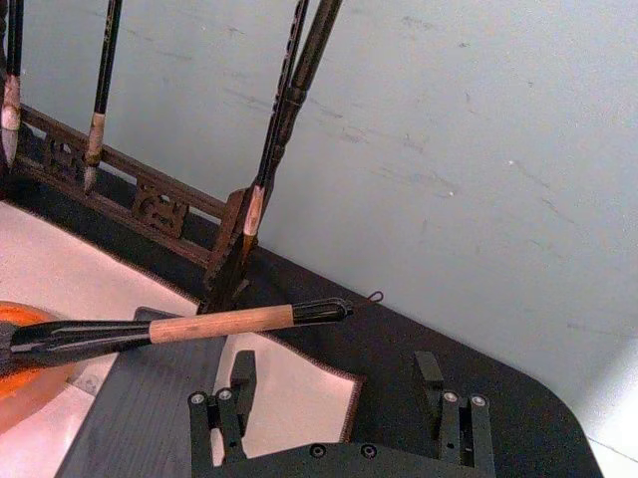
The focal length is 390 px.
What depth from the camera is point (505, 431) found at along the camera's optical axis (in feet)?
1.170

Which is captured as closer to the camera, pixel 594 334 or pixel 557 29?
pixel 557 29

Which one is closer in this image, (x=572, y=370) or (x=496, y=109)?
(x=496, y=109)

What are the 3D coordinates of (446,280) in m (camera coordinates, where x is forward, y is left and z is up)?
(0.445, -0.147, -0.047)

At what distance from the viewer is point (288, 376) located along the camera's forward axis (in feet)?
1.036

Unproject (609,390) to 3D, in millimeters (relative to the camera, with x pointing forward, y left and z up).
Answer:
(439, -331, -172)

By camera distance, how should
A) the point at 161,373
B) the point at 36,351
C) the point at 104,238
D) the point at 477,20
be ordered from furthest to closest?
the point at 104,238, the point at 477,20, the point at 161,373, the point at 36,351

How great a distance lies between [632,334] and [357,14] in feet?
1.427

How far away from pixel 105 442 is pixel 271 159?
0.643 feet

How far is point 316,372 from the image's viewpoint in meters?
0.330

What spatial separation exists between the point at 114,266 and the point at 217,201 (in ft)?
0.428

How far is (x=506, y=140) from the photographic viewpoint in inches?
14.93

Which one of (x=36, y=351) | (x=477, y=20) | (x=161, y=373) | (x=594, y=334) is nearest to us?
(x=36, y=351)

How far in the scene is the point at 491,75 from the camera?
363mm

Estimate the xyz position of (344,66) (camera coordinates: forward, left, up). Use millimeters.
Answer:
(395, -28, 175)

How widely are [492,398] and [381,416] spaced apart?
0.142 m

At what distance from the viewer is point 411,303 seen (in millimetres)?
466

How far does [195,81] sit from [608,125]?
0.420m

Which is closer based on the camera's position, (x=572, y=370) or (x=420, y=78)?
(x=420, y=78)

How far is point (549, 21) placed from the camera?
33.7cm

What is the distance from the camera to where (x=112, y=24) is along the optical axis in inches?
10.51

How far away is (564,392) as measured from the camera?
0.454 meters

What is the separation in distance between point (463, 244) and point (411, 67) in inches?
7.54
